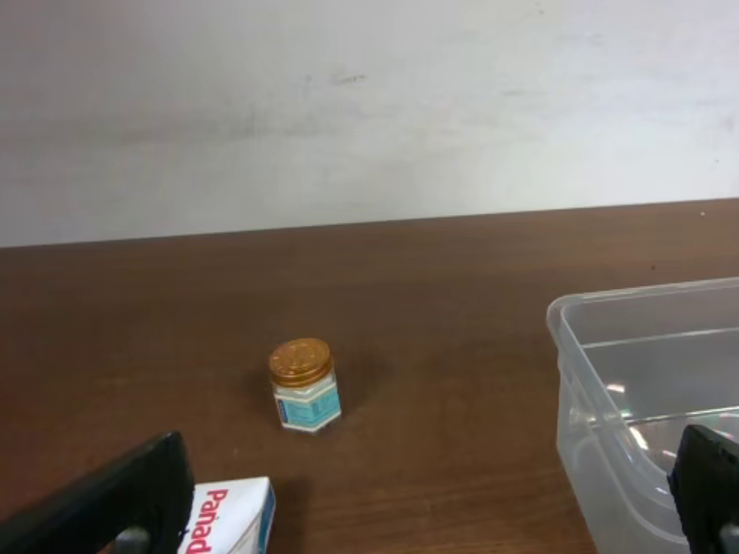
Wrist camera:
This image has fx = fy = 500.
<question>Which way must you shift to be aligned with the container @ (300, 362): left or right?
Options: left | right</question>
<answer>left</answer>
<question>Give the depth of the container @ (300, 362) relative to the camera.
Options: 18.4 centimetres | 86.7 centimetres | 30.8 centimetres | 51.7 centimetres</question>
<answer>30.8 centimetres</answer>
